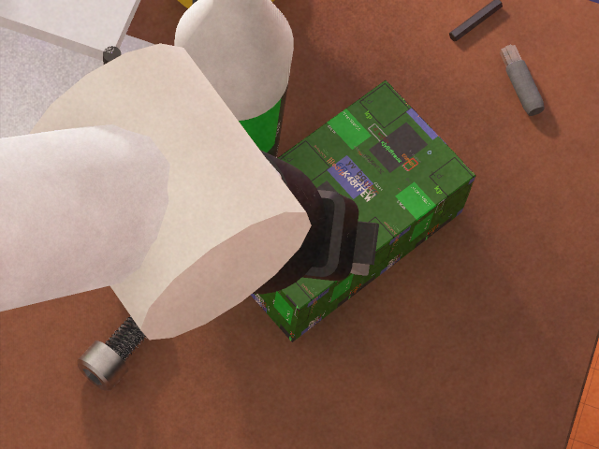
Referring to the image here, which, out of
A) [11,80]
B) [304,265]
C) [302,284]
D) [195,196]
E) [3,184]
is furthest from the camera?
[11,80]

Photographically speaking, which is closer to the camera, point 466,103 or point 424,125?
point 424,125

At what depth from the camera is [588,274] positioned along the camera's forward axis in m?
1.30

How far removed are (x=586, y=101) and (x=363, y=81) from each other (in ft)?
0.56

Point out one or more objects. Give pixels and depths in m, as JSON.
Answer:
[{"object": "bolt", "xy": [110, 355], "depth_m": 1.215}]

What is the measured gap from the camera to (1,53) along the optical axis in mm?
1324

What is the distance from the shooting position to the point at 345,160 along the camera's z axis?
4.108 ft

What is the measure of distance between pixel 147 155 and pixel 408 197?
50.7 cm

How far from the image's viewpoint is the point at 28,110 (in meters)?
1.31

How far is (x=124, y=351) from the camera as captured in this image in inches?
48.33

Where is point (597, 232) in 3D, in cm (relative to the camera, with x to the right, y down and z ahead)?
(21.9, 0.6, 131.6)

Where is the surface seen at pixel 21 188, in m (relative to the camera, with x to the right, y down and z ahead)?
(-0.108, -0.014, 0.698)

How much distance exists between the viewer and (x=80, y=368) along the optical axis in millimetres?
1227

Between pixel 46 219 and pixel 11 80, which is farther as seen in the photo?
pixel 11 80

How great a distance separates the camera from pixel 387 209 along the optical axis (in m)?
1.24

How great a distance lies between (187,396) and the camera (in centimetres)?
123.9

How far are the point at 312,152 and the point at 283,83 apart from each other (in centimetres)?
10.9

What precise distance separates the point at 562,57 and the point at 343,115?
0.683 ft
